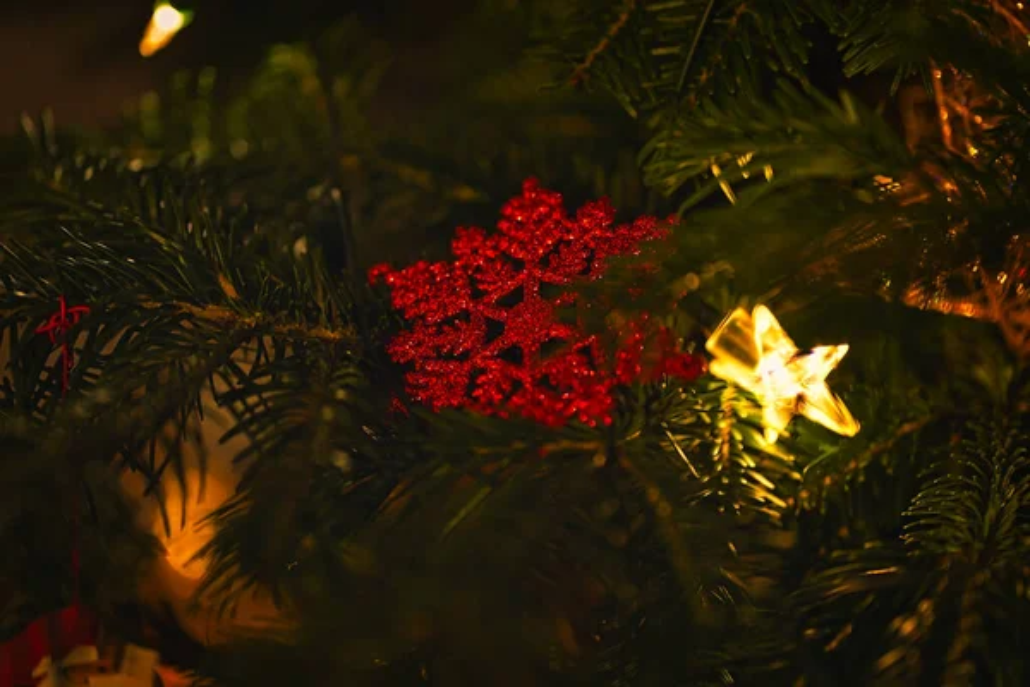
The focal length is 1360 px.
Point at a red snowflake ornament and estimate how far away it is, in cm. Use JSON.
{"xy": [517, 318], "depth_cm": 37.9}
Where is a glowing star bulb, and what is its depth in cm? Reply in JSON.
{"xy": [778, 371], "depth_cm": 35.2}
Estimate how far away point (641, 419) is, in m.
0.381
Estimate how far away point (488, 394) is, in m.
0.377
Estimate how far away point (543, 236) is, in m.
0.382
